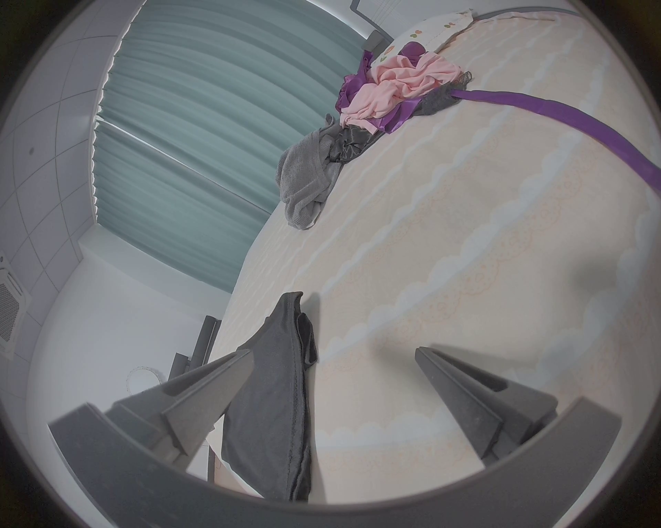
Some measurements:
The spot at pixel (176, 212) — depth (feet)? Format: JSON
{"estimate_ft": 5.1}
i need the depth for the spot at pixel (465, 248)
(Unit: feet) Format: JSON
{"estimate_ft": 0.3}
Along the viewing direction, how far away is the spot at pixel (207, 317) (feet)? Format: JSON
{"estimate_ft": 7.1}
